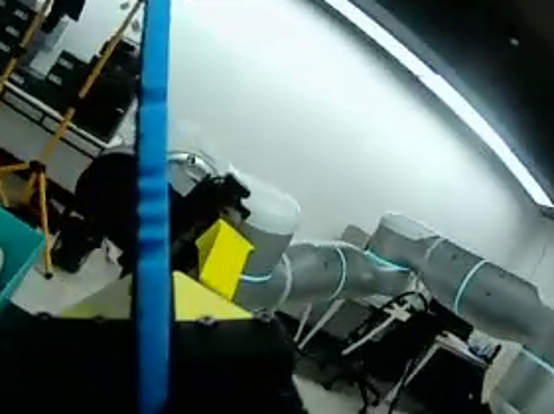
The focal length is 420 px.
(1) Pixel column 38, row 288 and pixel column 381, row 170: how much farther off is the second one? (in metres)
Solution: 1.64 metres
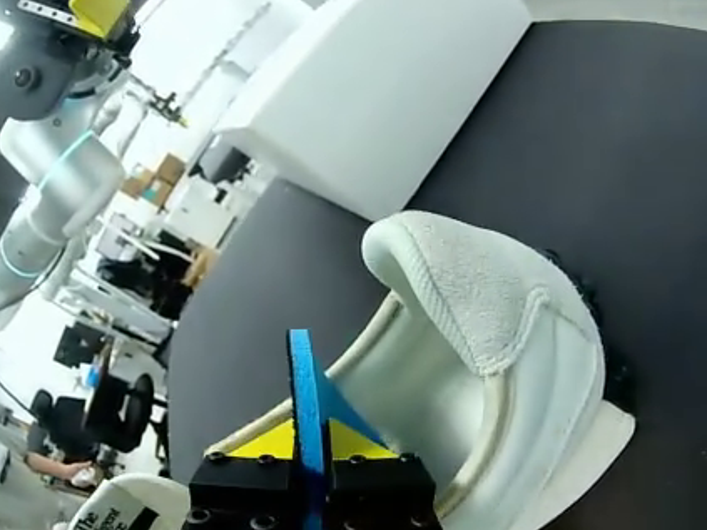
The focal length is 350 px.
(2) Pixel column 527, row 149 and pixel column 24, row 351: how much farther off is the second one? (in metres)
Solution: 3.13 metres
